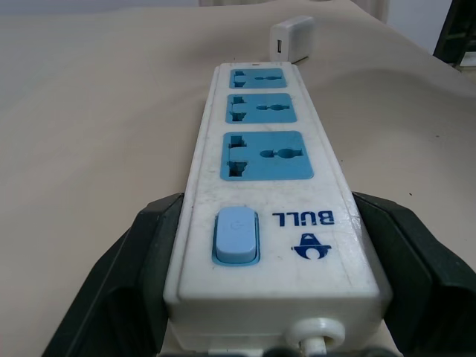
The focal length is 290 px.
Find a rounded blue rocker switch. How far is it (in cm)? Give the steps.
Location: (236, 236)
Opposite edges: (213, 236), (259, 236)
Size in the image = 259 - 213 = 46 px
Real size ~ 1.2 cm
Distance from the camera = focal length * real size / size in the image = 290 * 1.2 / 46 = 7.6 cm
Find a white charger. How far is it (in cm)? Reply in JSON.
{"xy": [290, 39], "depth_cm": 24.7}
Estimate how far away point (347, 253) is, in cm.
7.4
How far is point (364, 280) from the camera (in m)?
0.069
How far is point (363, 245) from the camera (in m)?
0.075
